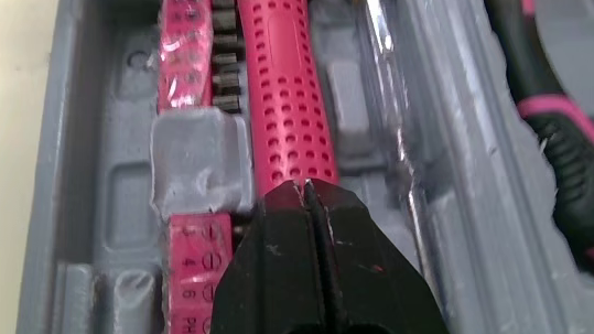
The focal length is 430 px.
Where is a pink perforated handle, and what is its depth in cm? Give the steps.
Location: (287, 72)
Edges: (246, 81), (315, 72)
Apparent size = √((315 - 246)² + (81 - 72)²) = 70 px
Actual size ≈ 2.1 cm
Depth = focal length · actual size / apparent size = 430 · 2.1 / 70 = 12.9 cm
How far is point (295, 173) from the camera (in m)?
0.12
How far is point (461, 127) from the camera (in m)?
0.12
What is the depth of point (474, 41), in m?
0.13
